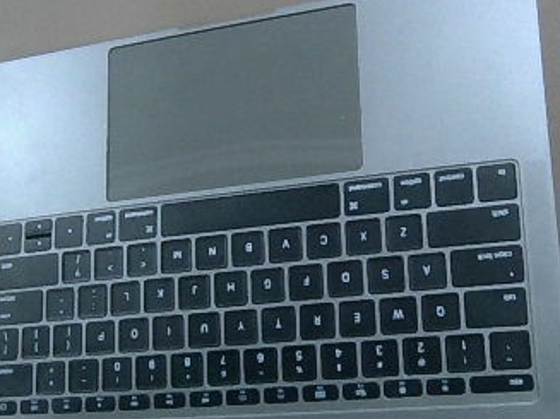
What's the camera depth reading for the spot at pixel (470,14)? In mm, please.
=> 371 millimeters.
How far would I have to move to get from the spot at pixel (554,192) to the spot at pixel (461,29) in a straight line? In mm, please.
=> 88 millimeters.
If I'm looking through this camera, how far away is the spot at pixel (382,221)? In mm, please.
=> 362 millimeters.
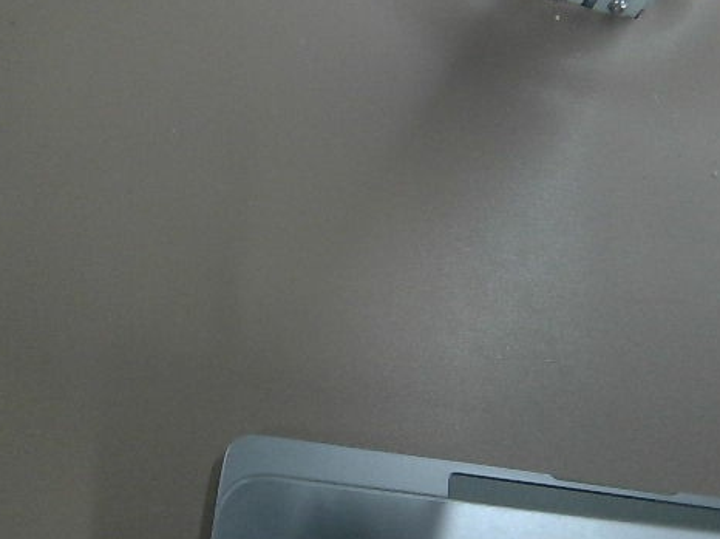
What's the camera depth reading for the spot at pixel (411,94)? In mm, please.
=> 357 millimeters.
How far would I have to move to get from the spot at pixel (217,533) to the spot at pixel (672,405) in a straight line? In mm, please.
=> 201 millimeters.
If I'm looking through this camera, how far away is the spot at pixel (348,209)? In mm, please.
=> 323 millimeters.
